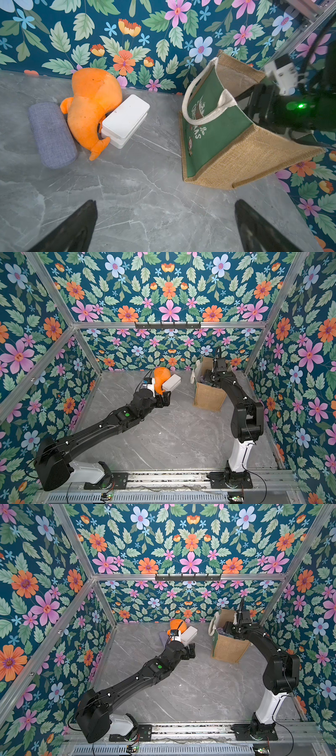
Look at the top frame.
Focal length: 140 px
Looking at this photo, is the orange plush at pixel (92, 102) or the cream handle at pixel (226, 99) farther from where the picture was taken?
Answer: orange plush
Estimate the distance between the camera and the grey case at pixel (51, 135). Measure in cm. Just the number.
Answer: 28.8
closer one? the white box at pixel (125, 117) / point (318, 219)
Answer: white box at pixel (125, 117)
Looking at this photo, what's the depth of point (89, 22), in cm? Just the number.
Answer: 35.2
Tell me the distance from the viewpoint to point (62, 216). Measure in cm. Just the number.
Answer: 25.6
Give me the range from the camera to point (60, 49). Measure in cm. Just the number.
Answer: 38.1
